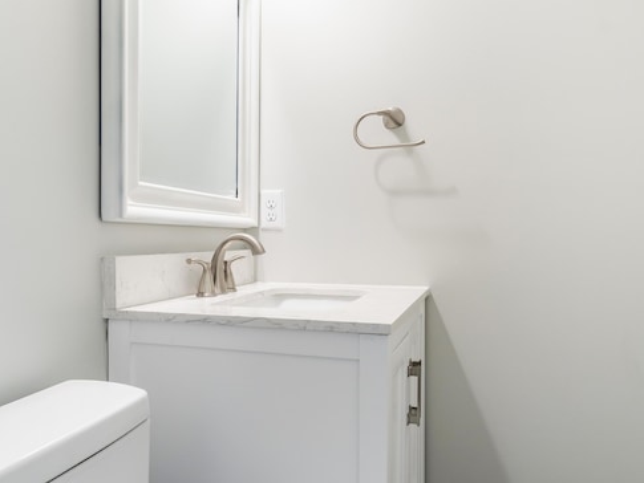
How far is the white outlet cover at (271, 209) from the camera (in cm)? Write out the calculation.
Edge pixels: (272, 189), (272, 230)
True size ≈ 13.6 cm
Size in pixels = 230 - 189 = 41 px
Focal length ≈ 450 px
Distance = focal length · true size / size in pixels = 450 · 13.6 / 41 = 149.3 cm
